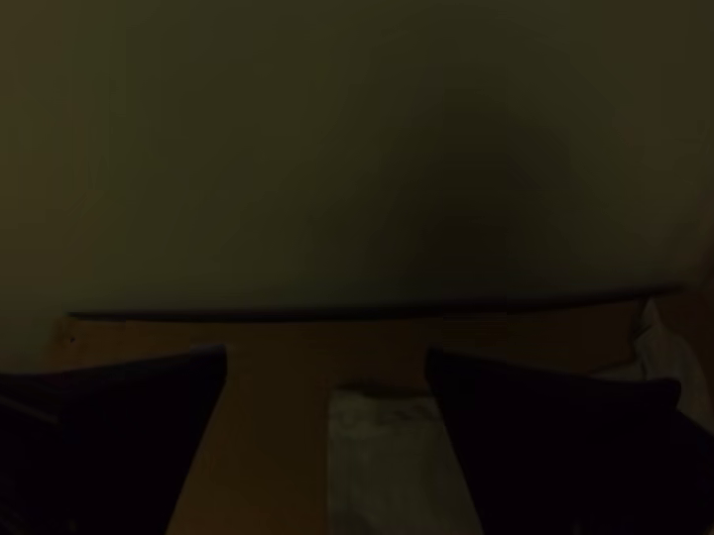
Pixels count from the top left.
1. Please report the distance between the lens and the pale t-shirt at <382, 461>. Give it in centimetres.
25.7
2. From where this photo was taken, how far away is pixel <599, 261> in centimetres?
39.3
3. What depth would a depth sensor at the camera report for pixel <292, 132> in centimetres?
22.1
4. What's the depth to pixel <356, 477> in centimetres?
24.5
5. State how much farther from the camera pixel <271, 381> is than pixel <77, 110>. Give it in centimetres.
13.7
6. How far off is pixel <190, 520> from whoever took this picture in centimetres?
19.5
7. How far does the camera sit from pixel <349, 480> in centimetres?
24.3
